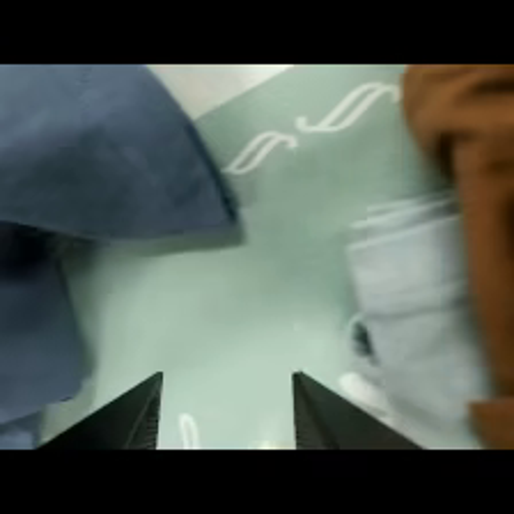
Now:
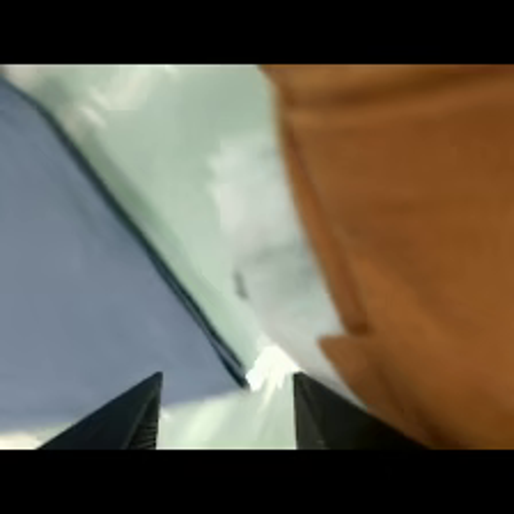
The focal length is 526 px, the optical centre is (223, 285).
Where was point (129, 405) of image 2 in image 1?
on the gripper
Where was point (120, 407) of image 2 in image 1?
on the gripper
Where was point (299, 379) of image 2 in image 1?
on the gripper
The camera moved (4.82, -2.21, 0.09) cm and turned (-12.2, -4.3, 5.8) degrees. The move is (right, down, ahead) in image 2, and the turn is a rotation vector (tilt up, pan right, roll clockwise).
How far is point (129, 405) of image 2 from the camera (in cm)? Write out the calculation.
Match in image 1: it moves with the camera, so can't triangulate
Depth by eye ~ 16.0 cm
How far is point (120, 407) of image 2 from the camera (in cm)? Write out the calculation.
Match in image 1: it moves with the camera, so can't triangulate
Depth by eye ~ 15.8 cm
